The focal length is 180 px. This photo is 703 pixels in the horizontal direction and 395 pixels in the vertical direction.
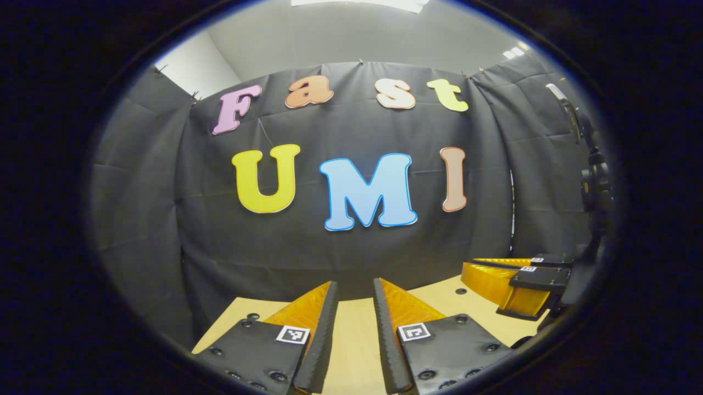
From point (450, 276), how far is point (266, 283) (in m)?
0.967

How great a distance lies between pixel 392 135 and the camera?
0.722 meters

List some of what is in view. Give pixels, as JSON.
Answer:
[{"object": "light wooden desktop", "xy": [478, 312]}]

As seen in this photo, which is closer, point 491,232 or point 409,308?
point 409,308

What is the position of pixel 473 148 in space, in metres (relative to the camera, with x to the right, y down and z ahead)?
(0.651, -0.314, 0.729)

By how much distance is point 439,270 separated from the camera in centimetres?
76.7

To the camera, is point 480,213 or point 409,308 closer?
point 409,308

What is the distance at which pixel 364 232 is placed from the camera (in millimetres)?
734

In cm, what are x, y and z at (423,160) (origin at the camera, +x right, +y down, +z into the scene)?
(32.8, -20.6, 73.3)

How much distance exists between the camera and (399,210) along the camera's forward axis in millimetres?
711

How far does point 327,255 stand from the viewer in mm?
747

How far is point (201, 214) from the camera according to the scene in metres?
0.670

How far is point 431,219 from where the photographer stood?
2.468 ft

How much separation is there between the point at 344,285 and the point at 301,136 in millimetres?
795

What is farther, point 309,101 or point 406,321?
point 309,101

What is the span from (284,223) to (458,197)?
0.808m

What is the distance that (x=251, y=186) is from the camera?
697 millimetres

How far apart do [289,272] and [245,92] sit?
1140 mm
